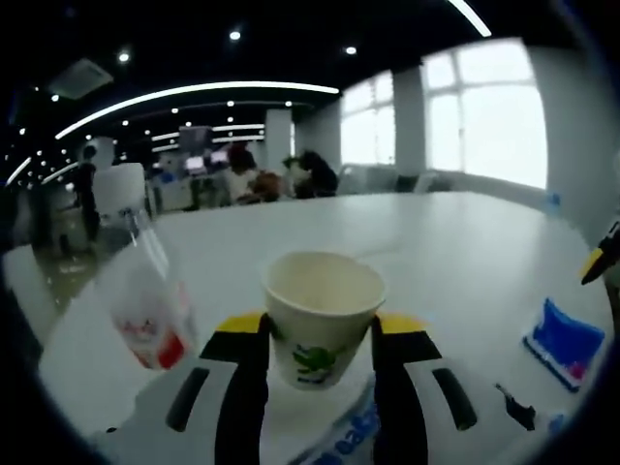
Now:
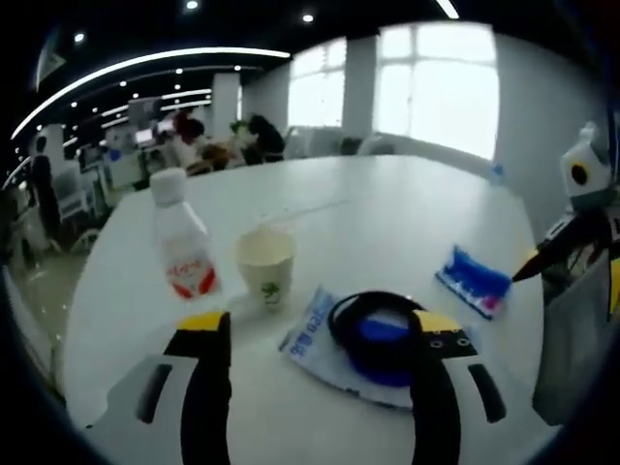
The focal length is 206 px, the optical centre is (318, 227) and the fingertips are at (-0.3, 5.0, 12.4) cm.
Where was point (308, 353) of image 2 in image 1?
out of view
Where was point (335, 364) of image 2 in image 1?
out of view
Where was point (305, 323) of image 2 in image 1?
[336, 440]
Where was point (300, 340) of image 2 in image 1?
[321, 461]
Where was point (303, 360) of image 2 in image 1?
out of view
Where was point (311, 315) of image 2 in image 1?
[348, 428]
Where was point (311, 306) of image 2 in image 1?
[352, 412]
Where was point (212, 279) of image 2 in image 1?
[180, 350]
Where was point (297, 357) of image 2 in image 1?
out of view
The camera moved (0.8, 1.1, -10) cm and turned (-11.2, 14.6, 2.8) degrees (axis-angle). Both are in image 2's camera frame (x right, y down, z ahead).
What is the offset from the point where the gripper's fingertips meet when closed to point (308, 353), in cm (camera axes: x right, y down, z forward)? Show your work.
In image 1: out of view, so can't triangulate
Depth: about 17.2 cm
Right of the camera: about -0.9 cm
Down from the camera: about 12.1 cm
Offset = (right, down, depth) - fingertips = (-0.9, 12.1, 17.2) - (-0.3, 5.0, 12.4) = (-0.6, 7.1, 4.8) cm
Between the fingers? no
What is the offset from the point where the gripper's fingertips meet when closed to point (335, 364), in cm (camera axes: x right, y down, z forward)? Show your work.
In image 1: out of view, so can't triangulate
Depth: about 16.4 cm
Right of the camera: about 1.7 cm
Down from the camera: about 13.1 cm
Offset = (right, down, depth) - fingertips = (1.7, 13.1, 16.4) - (-0.3, 5.0, 12.4) = (2.0, 8.1, 4.0) cm
Between the fingers? no
